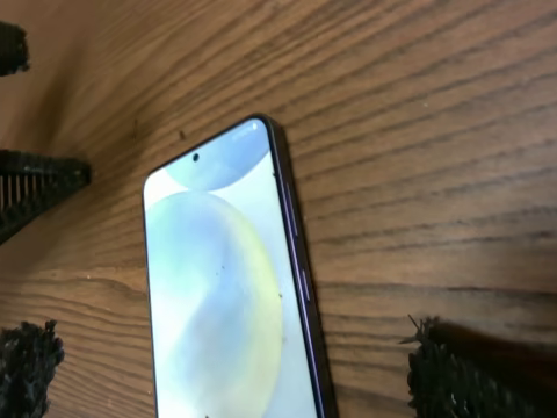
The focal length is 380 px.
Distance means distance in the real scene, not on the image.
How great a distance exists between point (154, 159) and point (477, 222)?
13.9 centimetres

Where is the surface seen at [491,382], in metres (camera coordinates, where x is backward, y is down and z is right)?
(-0.073, 0.032, 0.039)

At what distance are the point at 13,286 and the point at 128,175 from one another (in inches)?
5.57

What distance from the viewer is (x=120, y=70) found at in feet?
0.69

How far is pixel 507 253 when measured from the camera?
9.9 centimetres

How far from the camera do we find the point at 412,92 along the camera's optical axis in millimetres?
118

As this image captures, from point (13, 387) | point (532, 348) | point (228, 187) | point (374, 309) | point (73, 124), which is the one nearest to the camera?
point (13, 387)

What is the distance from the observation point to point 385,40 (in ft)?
0.41

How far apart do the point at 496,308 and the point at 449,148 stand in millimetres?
44

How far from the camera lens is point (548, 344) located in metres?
0.09

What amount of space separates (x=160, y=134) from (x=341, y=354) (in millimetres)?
129

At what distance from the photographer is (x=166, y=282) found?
15.1 centimetres

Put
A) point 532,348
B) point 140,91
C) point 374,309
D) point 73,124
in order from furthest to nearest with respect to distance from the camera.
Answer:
point 73,124
point 140,91
point 374,309
point 532,348

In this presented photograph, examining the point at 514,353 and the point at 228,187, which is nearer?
the point at 514,353

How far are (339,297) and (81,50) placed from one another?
0.778ft

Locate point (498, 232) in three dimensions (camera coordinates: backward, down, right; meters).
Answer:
(-0.101, 0.006, 0.055)

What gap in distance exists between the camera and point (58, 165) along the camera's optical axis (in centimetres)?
20.7

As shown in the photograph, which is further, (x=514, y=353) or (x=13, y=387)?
(x=514, y=353)

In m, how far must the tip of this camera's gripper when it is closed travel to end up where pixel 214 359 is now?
0.04

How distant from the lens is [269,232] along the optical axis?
0.13m

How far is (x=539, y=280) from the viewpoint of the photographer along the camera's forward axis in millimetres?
95

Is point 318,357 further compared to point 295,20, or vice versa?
point 295,20

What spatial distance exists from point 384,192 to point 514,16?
0.06 meters

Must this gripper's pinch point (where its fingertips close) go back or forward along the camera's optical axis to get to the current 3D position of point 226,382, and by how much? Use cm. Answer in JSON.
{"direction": "forward", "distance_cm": 3.3}

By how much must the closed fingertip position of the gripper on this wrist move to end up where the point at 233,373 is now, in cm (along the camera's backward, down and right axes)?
(-3.2, 2.1, -0.5)

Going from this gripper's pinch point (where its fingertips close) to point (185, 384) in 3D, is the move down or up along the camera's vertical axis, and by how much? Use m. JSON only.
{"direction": "down", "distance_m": 0.032}

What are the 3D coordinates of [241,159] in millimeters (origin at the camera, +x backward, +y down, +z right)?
(-137, -18, -14)
